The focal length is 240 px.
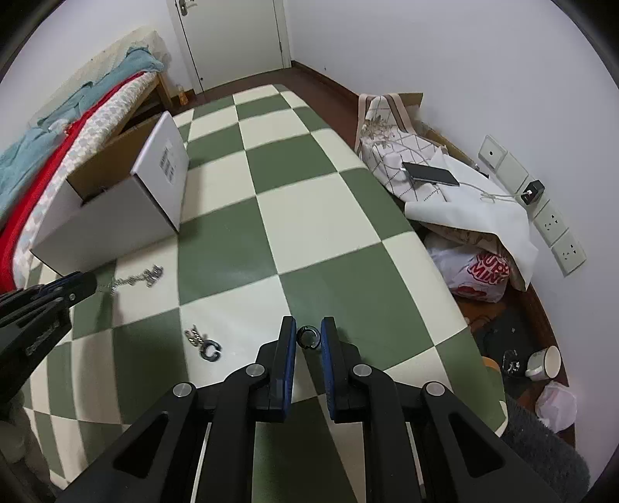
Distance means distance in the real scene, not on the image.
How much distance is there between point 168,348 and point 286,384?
108 mm

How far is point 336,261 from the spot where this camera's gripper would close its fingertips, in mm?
49

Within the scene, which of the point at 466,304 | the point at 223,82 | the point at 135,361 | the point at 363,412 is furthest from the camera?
the point at 223,82

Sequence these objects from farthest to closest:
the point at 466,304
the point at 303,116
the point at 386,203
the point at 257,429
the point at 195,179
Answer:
the point at 466,304
the point at 303,116
the point at 195,179
the point at 386,203
the point at 257,429

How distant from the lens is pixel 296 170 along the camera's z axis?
20.4cm

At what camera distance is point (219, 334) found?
0.136m

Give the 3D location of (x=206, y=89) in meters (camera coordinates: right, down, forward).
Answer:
(-0.921, -1.572, 1.593)

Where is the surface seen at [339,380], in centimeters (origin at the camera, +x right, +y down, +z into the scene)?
(1.0, 3.8, 7.1)

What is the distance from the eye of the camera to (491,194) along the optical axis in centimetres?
43.3

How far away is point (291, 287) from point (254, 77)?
7.381 feet

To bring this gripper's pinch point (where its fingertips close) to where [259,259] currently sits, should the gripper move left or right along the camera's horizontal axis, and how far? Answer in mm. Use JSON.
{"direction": "left", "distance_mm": 34}

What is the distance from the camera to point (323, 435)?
0.341 ft

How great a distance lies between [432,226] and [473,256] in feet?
0.397

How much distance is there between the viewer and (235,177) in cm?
20.7

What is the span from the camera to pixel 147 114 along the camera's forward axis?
4.887 ft

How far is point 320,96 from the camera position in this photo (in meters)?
1.228

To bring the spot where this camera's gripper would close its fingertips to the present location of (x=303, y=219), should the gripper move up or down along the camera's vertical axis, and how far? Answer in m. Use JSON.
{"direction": "up", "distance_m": 0.069}

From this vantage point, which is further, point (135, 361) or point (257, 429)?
point (135, 361)

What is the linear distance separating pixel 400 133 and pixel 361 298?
690 mm

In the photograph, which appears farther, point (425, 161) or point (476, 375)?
point (425, 161)

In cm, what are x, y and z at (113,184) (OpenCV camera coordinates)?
(-24.2, -9.8, 21.1)

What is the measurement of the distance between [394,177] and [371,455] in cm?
61.3

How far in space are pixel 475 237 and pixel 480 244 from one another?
0.020 meters

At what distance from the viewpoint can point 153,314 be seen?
0.145m

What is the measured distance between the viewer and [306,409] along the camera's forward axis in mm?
112

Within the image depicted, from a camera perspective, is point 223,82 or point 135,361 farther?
point 223,82

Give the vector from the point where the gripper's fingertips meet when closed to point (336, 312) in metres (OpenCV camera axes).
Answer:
(0.016, -0.007, 0.009)
